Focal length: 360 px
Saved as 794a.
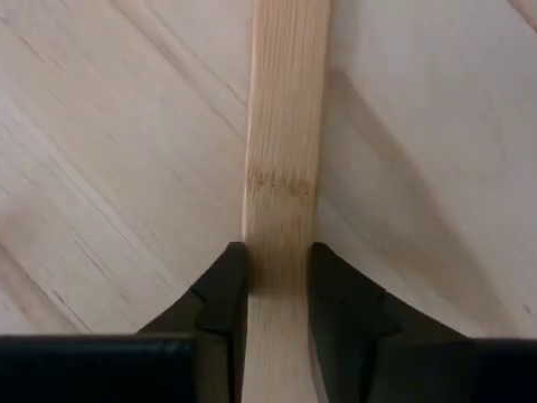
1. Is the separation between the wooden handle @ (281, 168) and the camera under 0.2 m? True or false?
true
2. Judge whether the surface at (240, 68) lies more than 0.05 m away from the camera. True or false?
true
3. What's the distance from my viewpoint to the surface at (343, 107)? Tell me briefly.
Roughly 0.104 m from the viewpoint.
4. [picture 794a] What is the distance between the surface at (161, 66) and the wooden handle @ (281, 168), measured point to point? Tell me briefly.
Best guess: 0.045 m.
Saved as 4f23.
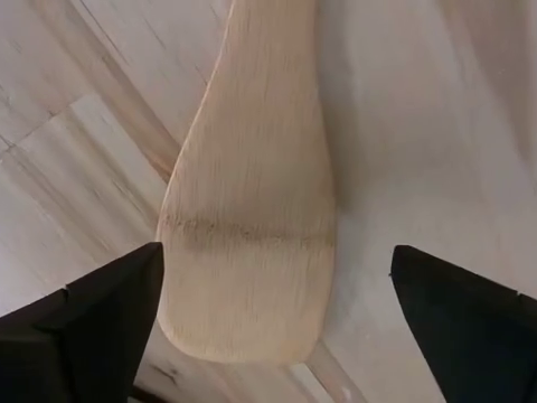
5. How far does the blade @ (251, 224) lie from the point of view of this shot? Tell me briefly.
Estimated at 0.115 m.
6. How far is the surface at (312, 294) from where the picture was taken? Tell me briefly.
Roughly 0.127 m.
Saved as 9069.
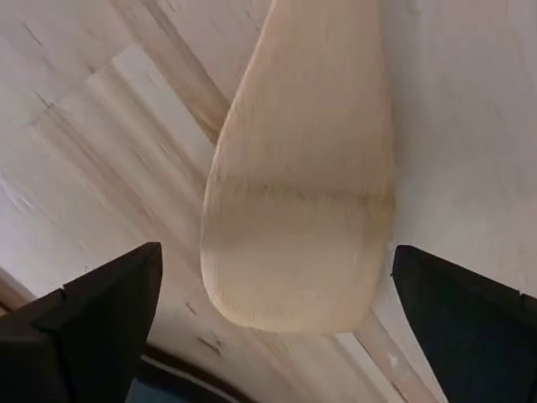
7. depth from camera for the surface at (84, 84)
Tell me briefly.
It's about 0.101 m away.
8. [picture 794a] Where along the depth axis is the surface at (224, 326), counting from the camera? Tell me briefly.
That's 0.062 m.
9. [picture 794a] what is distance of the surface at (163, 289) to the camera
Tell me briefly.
The camera is 0.102 m from the surface at (163, 289).
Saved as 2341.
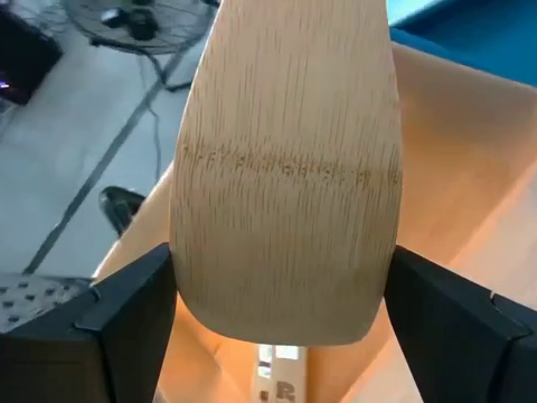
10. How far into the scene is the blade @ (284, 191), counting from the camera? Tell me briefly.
It's about 0.092 m away.
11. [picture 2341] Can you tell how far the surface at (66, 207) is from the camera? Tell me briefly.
About 1.806 m from the camera.
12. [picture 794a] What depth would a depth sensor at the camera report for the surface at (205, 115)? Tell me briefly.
Around 0.102 m.
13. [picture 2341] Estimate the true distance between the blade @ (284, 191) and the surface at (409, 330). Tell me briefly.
The distance is about 0.047 m.
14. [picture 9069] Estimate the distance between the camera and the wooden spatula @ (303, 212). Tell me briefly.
Its depth is about 0.115 m.
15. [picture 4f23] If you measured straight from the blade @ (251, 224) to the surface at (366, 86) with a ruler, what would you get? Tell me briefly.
Straight line: 0.056 m.
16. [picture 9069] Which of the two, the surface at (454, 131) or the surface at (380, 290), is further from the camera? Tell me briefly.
The surface at (380, 290) is further.
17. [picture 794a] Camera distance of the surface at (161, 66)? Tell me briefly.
Estimated at 0.102 m.
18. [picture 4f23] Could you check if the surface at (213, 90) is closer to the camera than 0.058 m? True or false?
false
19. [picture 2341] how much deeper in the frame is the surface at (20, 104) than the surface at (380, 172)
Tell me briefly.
The surface at (20, 104) is farther by 2.252 m.
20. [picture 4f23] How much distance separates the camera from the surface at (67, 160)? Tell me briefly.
About 0.111 m.
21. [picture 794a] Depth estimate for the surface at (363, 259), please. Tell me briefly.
I'd say 0.104 m.
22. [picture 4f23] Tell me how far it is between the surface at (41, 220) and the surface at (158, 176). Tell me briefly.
That's roughly 0.043 m.
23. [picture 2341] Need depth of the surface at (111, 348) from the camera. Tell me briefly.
I'd estimate 0.064 m.
